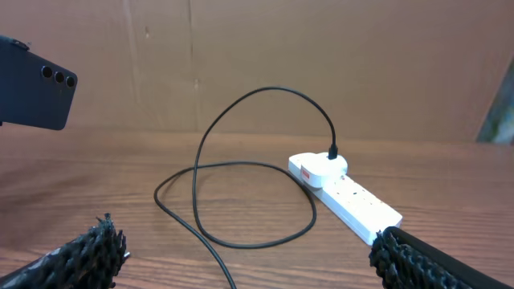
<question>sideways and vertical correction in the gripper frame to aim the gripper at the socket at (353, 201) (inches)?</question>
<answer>5.3 in to the right, 5.9 in down.</answer>
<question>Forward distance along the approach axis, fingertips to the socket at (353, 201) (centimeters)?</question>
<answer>~22.3 cm.</answer>
